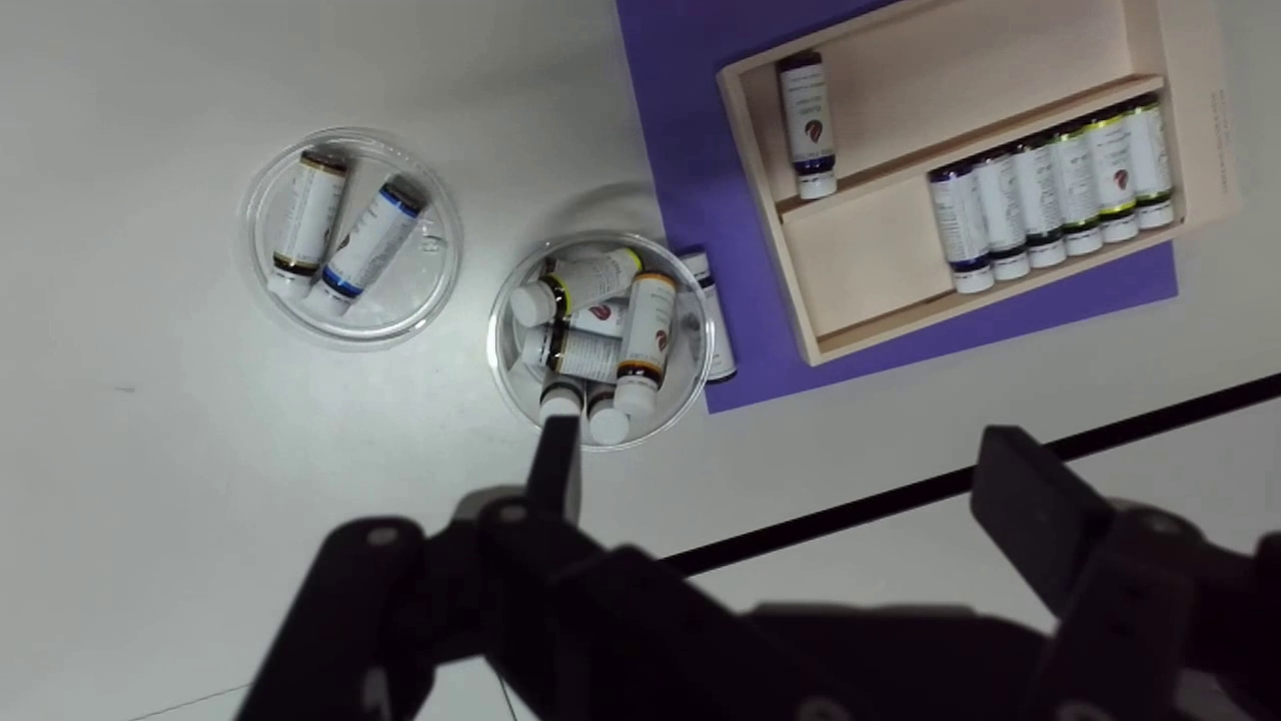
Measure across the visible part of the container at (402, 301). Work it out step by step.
Actual size ≈ 12.4 cm
Opposite edges: (252, 290), (446, 193)
Size in the image = sqrt((446 - 252)^2 + (290 - 193)^2) = 217 px
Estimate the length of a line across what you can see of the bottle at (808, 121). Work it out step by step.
Actual size ≈ 7.8 cm
Opposite edges: (798, 54), (820, 197)
Size in the image = sqrt((820 - 798)^2 + (197 - 54)^2) = 145 px
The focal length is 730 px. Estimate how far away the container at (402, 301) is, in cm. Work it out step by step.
Depth = focal length * actual size / size in the image = 730 * 12.4 / 217 = 41.7 cm
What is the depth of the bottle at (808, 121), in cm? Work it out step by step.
Depth = focal length * actual size / size in the image = 730 * 7.8 / 145 = 39.3 cm
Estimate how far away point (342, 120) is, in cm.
40.6
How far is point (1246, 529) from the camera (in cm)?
55.1
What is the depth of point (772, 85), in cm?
42.1
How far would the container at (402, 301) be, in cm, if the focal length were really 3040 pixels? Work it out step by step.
Depth = focal length * actual size / size in the image = 3040 * 12.4 / 217 = 173.7 cm
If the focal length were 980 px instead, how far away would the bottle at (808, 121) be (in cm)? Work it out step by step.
Depth = focal length * actual size / size in the image = 980 * 7.8 / 145 = 52.7 cm
